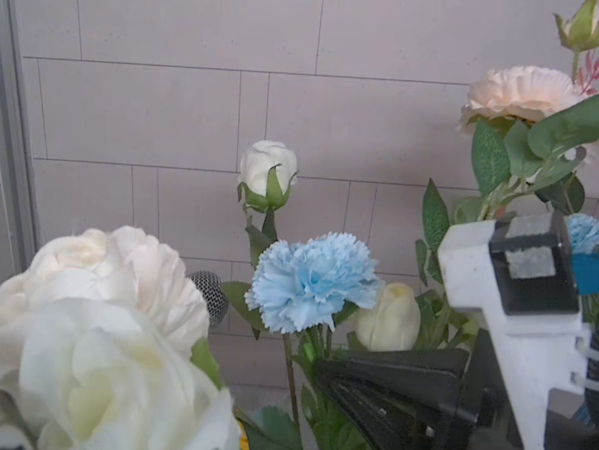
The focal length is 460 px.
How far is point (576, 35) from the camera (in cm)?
33.1
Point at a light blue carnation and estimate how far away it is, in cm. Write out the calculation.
Location: (315, 274)
Edge pixels: (247, 292), (373, 273)
Size in the image = √((373 − 247)² + (292 − 273)²) = 127 px
Physical size ≈ 6.9 cm
Depth = focal length × physical size / size in the image = 460 × 6.9 / 127 = 25.0 cm
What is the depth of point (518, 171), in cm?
29.1
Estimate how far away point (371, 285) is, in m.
0.250
